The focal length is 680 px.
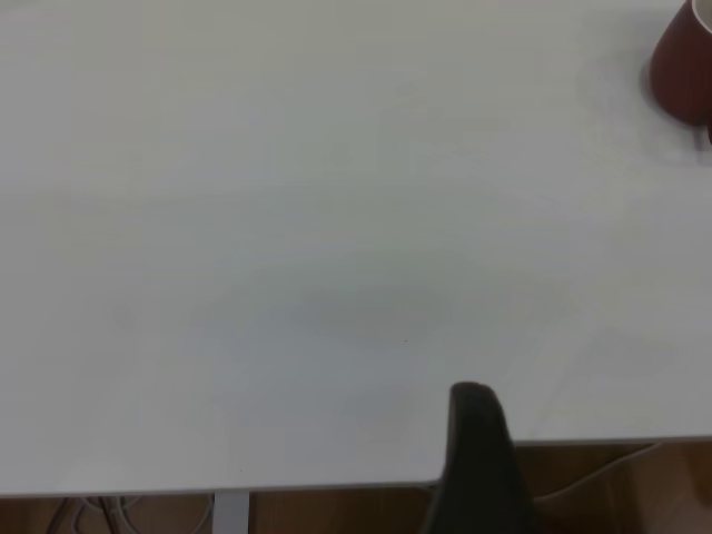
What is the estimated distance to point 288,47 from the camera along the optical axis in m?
0.602

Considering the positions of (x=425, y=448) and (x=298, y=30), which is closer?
(x=425, y=448)

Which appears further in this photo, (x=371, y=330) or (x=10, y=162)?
(x=10, y=162)

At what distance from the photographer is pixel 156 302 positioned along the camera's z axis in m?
0.496

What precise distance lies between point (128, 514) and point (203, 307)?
2.456ft

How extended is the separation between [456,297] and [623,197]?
0.523ft

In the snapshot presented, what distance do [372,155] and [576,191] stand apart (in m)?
0.164

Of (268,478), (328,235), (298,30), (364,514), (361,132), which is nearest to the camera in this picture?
(268,478)

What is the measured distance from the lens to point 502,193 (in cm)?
53.7

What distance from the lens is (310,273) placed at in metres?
0.506

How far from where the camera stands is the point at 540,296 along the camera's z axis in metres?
0.498

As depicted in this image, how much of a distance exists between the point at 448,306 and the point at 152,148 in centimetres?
27.1

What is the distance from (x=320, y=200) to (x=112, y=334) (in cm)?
18.2

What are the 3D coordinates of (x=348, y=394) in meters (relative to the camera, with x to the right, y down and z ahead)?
(-0.010, 0.082, 0.466)

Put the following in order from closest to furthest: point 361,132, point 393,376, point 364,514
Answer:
point 393,376 → point 361,132 → point 364,514

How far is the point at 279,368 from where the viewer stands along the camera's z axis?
474 mm

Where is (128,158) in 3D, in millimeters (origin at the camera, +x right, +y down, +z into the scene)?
(-188, -94, 550)

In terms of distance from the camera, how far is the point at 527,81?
58.6cm

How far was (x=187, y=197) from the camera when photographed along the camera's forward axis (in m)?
0.534

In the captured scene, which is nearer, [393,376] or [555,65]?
[393,376]

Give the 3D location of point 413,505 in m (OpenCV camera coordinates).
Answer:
(0.080, 0.372, 1.103)

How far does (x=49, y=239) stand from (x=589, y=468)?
3.075 ft

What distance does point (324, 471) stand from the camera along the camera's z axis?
0.445m
